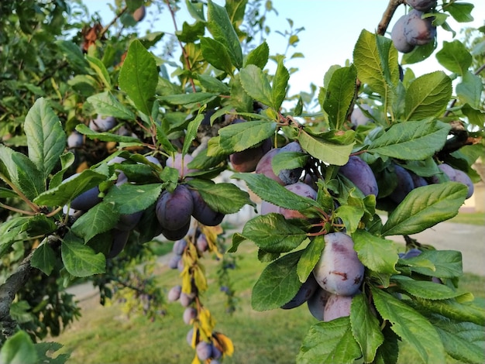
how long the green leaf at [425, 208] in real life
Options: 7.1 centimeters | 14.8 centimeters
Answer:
7.1 centimeters
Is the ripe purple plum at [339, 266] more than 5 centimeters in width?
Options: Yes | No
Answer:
No
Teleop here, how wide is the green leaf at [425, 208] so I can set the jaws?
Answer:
3.0 centimeters
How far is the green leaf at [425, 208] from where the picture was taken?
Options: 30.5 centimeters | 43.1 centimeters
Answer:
43.1 centimeters
